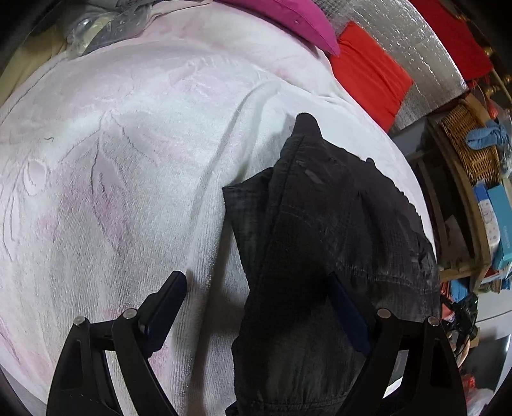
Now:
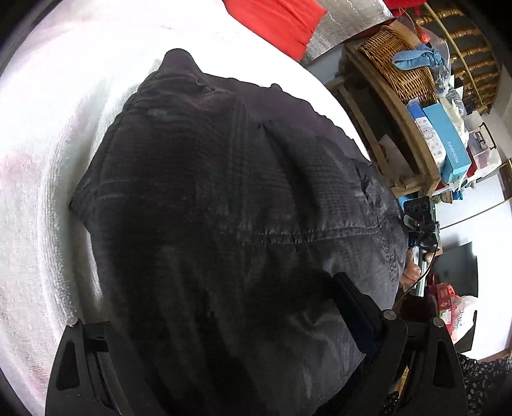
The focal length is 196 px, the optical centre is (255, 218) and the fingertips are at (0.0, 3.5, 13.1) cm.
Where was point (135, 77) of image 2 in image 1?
[274, 125]
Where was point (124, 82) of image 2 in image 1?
[266, 127]
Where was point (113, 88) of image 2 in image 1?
[259, 130]
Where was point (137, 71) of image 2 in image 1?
[274, 119]
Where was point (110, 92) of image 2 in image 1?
[258, 133]
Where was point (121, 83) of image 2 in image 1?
[265, 127]
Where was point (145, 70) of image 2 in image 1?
[280, 121]
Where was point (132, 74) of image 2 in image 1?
[271, 120]
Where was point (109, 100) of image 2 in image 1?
[258, 140]
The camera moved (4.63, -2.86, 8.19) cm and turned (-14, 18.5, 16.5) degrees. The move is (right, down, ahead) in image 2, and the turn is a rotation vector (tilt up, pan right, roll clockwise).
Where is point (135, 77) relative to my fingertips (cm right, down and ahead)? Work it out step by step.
Match in image 1: (274, 125)
Lens distortion: too large to triangulate
Depth ≈ 13.6 cm
Right of the camera ≈ -12.6 cm
Down from the camera ≈ -14.9 cm
From the fingertips = (right, down, depth) - fingertips = (-12.6, -14.9, 13.6) - (0.0, 3.5, 13.1) = (-12.6, -18.4, 0.5) cm
Between the fingers? no
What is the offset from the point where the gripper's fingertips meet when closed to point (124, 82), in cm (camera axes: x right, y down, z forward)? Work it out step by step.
Match in image 1: (266, 127)
Lens distortion: too large to triangulate
Depth ≈ 12.7 cm
Right of the camera ≈ -13.3 cm
Down from the camera ≈ -13.8 cm
From the fingertips = (right, down, depth) - fingertips = (-13.3, -13.8, 12.7) - (0.0, 3.5, 13.1) = (-13.3, -17.3, -0.4) cm
Between the fingers? no
